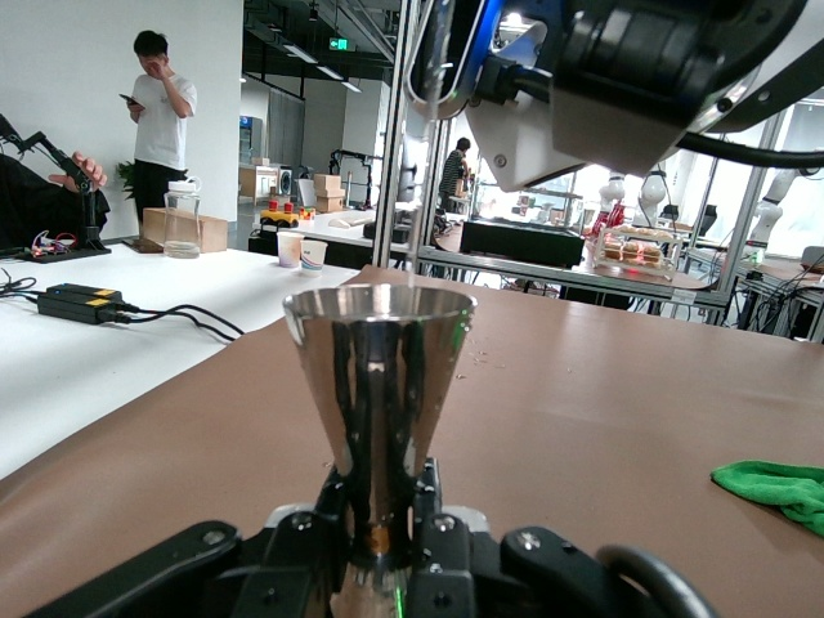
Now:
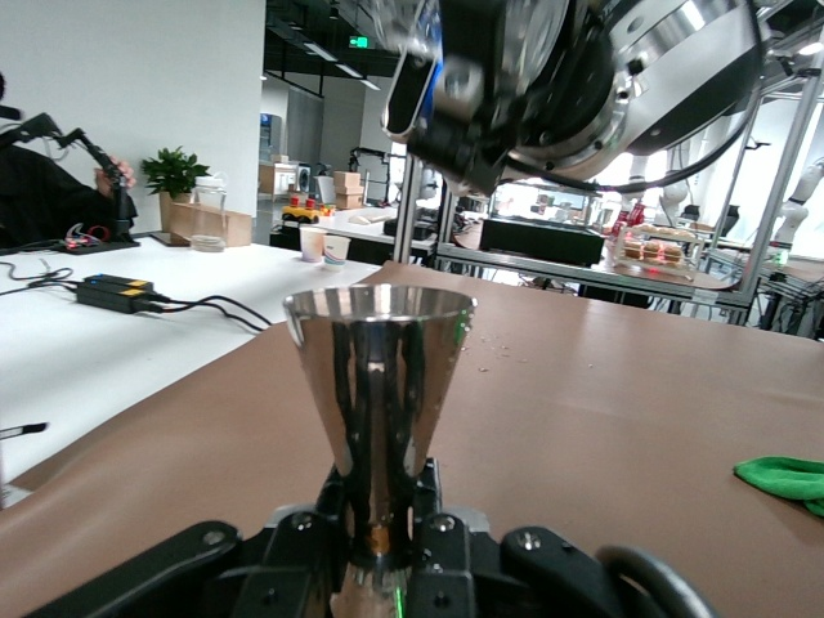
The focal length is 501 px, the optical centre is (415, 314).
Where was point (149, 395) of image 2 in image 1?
[110, 412]
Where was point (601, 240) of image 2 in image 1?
[582, 241]
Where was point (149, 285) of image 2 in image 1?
[117, 294]
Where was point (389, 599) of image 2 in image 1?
moved
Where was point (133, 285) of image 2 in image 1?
[99, 294]
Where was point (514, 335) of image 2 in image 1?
[492, 340]
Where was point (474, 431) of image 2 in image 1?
[449, 442]
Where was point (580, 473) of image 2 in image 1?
[556, 483]
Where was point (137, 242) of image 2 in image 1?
[107, 249]
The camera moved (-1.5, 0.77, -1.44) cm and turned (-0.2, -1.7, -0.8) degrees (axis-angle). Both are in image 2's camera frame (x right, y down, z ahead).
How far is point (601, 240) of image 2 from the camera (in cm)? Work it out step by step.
Match in image 1: (582, 241)
Lens distortion: small
Corrected for the turn = (582, 241) rotated by (0.2, 1.7, 0.8) degrees = (600, 241)
Shift in x = 600 - 601 = -1 px, too small to triangulate
Depth by eye ≈ 195.1 cm
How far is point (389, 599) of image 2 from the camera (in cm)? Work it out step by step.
Match in image 1: it moved, so can't triangulate
Depth by eye ≈ 13.0 cm
